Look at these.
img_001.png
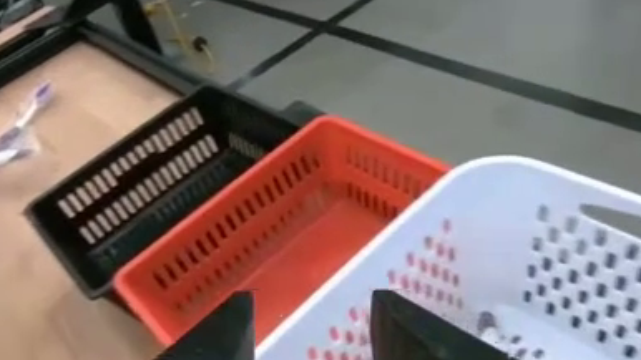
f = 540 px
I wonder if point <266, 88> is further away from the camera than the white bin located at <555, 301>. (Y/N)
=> Y
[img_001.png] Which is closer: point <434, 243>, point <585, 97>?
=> point <434, 243>
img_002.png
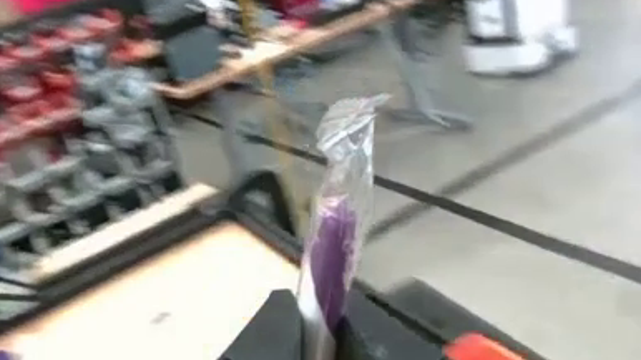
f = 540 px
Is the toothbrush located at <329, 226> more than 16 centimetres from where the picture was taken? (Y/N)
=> N
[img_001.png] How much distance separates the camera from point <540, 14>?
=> 206.4 centimetres
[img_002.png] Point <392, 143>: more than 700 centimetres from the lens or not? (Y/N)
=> N
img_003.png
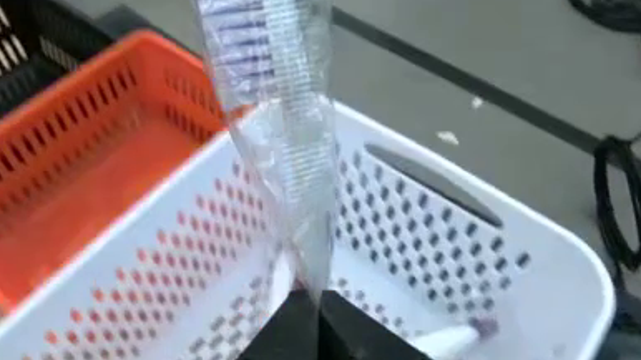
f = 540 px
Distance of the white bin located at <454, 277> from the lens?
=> 24.4 centimetres
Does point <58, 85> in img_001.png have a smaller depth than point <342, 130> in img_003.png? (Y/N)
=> N
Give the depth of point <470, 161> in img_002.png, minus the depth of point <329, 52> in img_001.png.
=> 52.2 centimetres
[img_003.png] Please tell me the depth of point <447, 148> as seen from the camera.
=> 149.4 centimetres
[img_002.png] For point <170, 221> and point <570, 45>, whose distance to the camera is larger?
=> point <570, 45>
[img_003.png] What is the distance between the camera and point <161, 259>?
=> 21.3 centimetres
